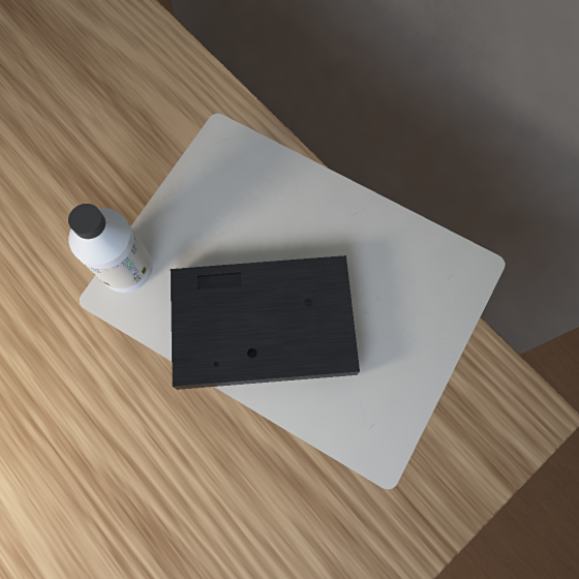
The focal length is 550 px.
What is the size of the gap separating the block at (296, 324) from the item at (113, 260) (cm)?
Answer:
approximately 3 centimetres
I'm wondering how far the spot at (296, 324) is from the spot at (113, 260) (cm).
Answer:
approximately 20 centimetres
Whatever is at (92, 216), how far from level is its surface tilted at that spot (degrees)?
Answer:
approximately 0 degrees
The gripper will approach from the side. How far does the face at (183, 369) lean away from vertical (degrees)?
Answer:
approximately 90 degrees
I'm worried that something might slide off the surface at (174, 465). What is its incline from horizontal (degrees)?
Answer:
approximately 0 degrees
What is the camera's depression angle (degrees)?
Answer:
approximately 73 degrees
